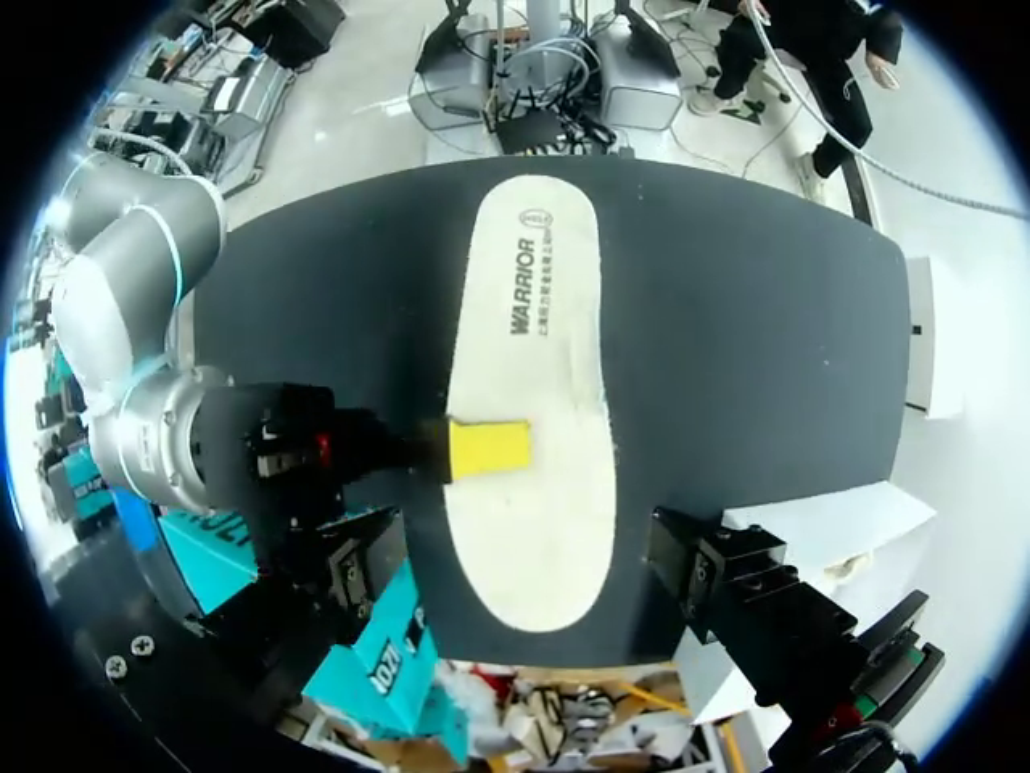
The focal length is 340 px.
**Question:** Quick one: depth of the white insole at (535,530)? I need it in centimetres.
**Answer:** 15.8

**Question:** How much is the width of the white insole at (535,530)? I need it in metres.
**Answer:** 0.074

